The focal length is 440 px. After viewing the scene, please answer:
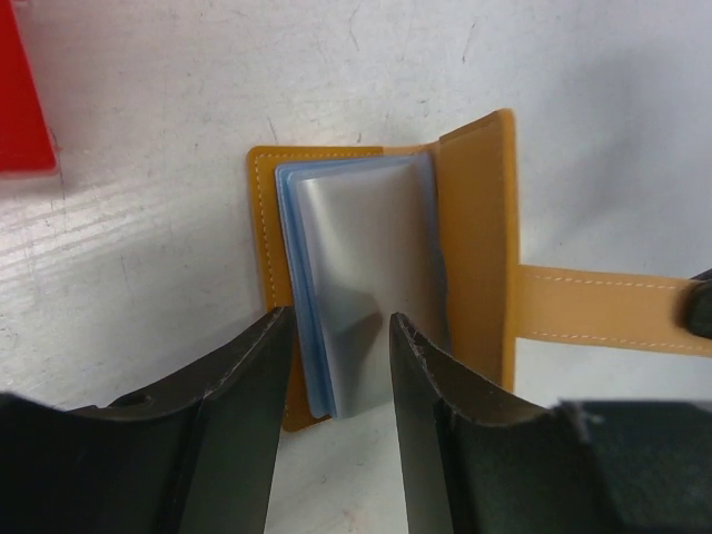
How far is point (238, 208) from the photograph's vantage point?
15.4 centimetres

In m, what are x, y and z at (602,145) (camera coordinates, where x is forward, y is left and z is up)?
(0.251, -0.144, 0.073)

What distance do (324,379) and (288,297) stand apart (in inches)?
1.35

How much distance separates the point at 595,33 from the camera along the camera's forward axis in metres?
0.247

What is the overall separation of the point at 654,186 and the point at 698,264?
7.5 cm

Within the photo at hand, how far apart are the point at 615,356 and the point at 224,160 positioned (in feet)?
0.807

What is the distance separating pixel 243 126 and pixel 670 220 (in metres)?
0.282

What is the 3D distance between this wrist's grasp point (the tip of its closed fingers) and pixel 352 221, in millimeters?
39

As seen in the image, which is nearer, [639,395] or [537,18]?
[537,18]

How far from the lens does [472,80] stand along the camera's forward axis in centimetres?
20.4

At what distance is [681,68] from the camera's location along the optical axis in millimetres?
290

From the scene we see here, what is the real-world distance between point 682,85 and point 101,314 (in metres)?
0.366

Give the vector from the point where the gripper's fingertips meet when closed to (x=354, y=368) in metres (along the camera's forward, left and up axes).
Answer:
(0.019, -0.005, -0.020)

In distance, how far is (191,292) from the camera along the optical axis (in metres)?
0.147

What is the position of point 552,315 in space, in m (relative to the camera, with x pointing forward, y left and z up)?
(0.127, -0.058, -0.013)

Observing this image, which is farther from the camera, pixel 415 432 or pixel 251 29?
pixel 251 29

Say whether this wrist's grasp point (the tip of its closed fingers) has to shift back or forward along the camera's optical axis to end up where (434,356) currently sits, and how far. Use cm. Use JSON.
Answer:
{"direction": "back", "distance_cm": 4.8}

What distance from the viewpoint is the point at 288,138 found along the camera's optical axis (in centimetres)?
16.2

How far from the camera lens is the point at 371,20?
6.99 inches

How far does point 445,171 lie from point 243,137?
7.4cm

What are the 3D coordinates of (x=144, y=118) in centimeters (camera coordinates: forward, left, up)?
(13.9, 6.7, 4.9)

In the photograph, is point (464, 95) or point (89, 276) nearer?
point (89, 276)

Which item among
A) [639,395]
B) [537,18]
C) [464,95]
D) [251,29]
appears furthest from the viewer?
[639,395]

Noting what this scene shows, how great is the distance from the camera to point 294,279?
159mm

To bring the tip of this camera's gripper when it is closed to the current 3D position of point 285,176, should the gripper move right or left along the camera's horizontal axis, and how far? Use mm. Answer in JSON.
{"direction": "left", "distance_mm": 19}

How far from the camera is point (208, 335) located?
5.88 inches

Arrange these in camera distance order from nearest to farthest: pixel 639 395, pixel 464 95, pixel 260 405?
pixel 260 405, pixel 464 95, pixel 639 395
